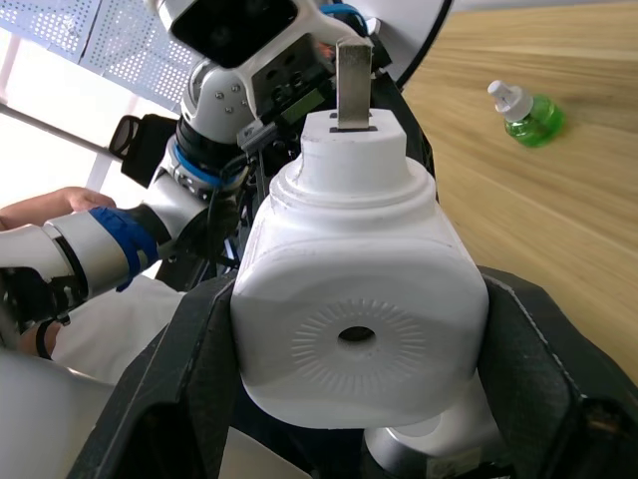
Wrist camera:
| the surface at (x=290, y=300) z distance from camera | 0.08 m |
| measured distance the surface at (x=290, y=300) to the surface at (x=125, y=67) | 1.33 m |
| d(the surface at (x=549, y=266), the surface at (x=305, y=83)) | 0.27 m |
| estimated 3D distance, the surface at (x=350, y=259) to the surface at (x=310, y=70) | 0.12 m |
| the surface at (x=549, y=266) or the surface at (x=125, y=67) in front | The surface at (x=549, y=266) |
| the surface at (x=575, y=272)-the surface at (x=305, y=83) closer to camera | The surface at (x=305, y=83) |
